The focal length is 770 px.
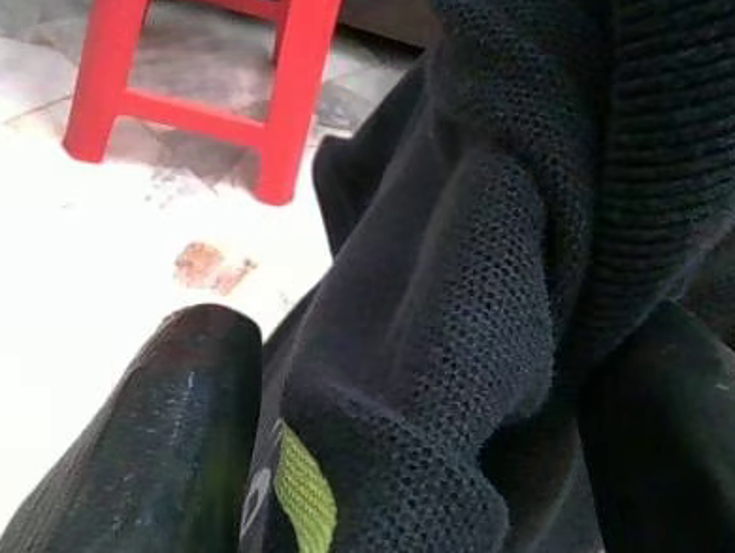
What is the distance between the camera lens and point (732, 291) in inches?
4.07

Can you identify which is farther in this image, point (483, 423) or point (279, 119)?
point (279, 119)

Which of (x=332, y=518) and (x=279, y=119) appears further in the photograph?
(x=279, y=119)

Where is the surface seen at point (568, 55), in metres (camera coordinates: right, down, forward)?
(0.018, -0.020, 0.069)

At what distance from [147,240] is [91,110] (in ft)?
0.605

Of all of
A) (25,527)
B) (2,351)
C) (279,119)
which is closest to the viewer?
(25,527)

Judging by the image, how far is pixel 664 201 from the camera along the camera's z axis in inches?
2.60

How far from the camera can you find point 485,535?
63 millimetres

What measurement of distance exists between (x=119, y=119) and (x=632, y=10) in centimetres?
114.9

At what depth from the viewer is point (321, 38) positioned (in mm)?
993

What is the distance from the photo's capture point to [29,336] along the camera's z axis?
882 mm

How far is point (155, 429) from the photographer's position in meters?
0.066

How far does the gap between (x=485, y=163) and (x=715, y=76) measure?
0.020 m

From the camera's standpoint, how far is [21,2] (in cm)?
119.6

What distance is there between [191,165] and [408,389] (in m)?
1.110

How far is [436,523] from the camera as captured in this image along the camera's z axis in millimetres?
61

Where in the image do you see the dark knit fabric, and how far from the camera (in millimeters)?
(502, 316), 66 millimeters

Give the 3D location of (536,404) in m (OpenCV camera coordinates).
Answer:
(0.016, 0.012, 0.072)
